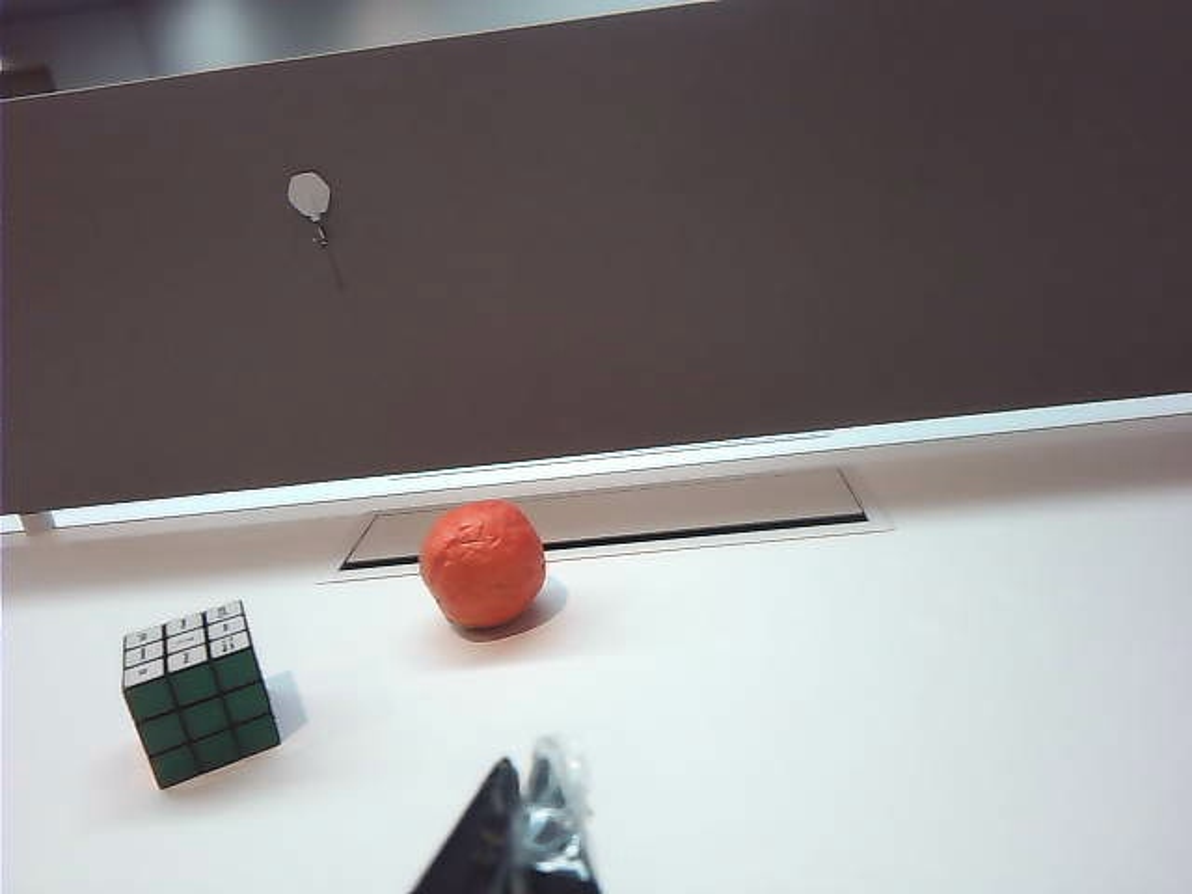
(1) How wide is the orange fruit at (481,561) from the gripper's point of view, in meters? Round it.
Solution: Approximately 0.07 meters.
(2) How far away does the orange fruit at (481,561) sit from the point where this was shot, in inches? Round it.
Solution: Approximately 18 inches.
